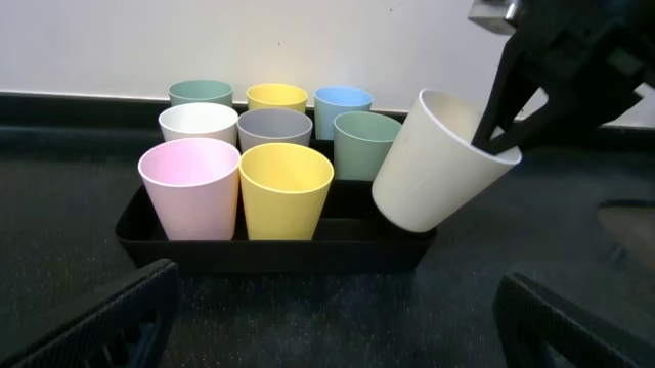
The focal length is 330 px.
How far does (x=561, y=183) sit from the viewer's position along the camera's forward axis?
0.481 metres

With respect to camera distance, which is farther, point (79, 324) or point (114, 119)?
point (114, 119)

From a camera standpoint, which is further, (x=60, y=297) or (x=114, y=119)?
(x=114, y=119)

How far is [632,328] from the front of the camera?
27.3 cm

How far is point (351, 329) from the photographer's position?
25.1 cm

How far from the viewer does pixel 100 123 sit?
49.6cm

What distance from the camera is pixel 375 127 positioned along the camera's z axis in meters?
0.400

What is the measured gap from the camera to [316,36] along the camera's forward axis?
0.457m

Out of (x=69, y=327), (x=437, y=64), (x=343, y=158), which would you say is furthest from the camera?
(x=437, y=64)

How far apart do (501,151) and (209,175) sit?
0.235 m

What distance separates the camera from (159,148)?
267 mm

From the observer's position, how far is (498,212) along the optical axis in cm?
40.1

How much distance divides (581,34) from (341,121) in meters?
0.250

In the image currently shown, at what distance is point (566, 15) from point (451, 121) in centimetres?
9.7

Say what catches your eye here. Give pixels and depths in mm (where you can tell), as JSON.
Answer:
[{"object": "yellow cup", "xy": [285, 191]}, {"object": "black tray", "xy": [265, 250], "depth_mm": 269}, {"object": "pink cup", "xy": [189, 189], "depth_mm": 235}, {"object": "white cup", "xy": [440, 163], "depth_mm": 211}]

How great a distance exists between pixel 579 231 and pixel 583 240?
1.6 centimetres

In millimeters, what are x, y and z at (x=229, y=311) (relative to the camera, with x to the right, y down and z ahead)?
(-70, 98, 255)

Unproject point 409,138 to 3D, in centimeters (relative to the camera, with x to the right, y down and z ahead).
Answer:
(6.1, -3.2, 22.6)
